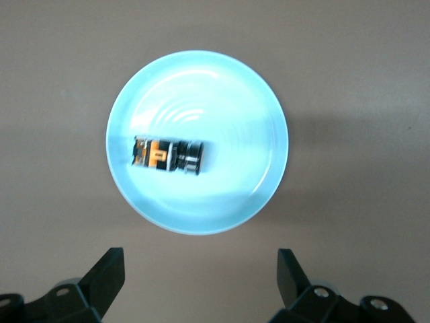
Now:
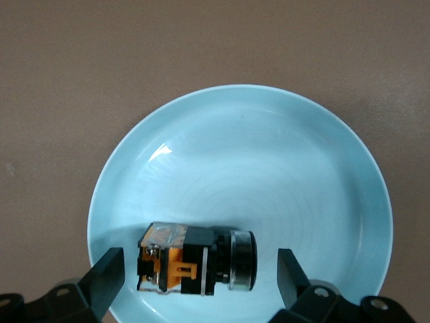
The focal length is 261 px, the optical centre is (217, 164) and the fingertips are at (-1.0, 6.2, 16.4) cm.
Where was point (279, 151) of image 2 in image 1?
[226, 95]
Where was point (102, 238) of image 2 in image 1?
[115, 139]
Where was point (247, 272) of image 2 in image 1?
[194, 161]
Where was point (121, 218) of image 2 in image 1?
[127, 129]
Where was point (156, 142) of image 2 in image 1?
[150, 84]
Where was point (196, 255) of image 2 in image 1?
[166, 146]
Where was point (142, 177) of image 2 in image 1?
[141, 105]
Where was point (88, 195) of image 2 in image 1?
[108, 112]
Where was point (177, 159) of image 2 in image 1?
[163, 96]
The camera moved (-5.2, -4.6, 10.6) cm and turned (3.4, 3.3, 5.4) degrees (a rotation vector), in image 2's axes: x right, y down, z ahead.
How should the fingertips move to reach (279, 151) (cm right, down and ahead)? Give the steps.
Match in image 1: (226, 95)
Lens distortion: small
Corrected for the turn = (226, 95) rotated by (-3.4, -3.3, -5.4) degrees = (205, 111)
Shift in x = 205 - 279 = -74 px
Pixels from centre = 205 - 217 = -12 px
Depth = (focal length * move right - pixels from centre * move ahead) / shift = (261 * (-5.2) - (-12) * 10.6) / (-74) = (-1357.2 - (-127.2)) / (-74) = -1230 / (-74) = 16.6 cm
Right of the camera = (x - centre x) * depth / focal length = (279 - 217) * 16.6 / 261 = 3.9 cm
Down from the camera = (y - centre y) * depth / focal length = (151 - 164) * 16.6 / 261 = -0.8 cm
Offset = (right, down, depth) - fingertips = (3.9, -0.8, 16.6) - (-1.0, 6.2, 16.4) = (4.9, -7.0, 0.2) cm
Is that point where the fingertips would close? no
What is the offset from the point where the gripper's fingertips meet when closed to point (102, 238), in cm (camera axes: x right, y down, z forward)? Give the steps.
Match in image 1: (115, 139)
Lens distortion: small
Corrected for the turn = (115, 139) rotated by (-3.4, -3.3, -5.4) degrees = (96, 165)
Shift in y = 165 - 238 = -73 px
Pixels from centre = 165 - 164 = 1 px
Depth = (focal length * move down - pixels from centre * move ahead) / shift = (261 * (-4.6) - 1 * 10.6) / (-73) = (-1200.6 - 10.6) / (-73) = -1211.2 / (-73) = 16.6 cm
Right of the camera = (x - centre x) * depth / focal length = (102 - 217) * 16.6 / 261 = -7.3 cm
Down from the camera = (y - centre y) * depth / focal length = (238 - 164) * 16.6 / 261 = 4.7 cm
Offset = (right, down, depth) - fingertips = (-7.3, 4.7, 16.6) - (-1.0, 6.2, 16.4) = (-6.3, -1.5, 0.2) cm
Is that point where the fingertips would close? no
